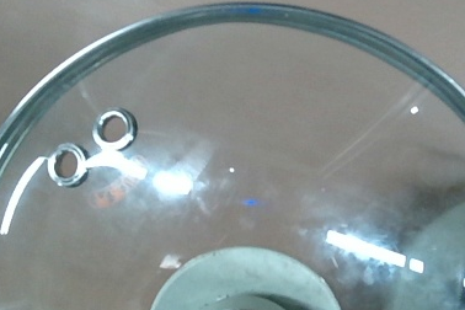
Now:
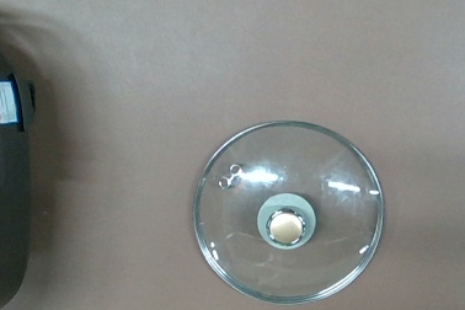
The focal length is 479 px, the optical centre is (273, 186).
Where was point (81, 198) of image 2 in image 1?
out of view
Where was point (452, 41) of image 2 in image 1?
out of view
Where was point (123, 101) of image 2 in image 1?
out of view
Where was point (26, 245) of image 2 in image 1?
out of view
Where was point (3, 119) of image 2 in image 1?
out of view
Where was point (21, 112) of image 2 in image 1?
out of view
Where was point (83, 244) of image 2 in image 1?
out of view
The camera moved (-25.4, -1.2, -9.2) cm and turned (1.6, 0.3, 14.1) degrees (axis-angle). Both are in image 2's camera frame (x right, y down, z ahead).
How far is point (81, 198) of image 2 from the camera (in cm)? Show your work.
Match in image 1: out of view, so can't triangulate
Depth ≈ 61.7 cm
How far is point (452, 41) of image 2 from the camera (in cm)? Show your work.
Match in image 1: out of view, so can't triangulate
Depth ≈ 56.6 cm
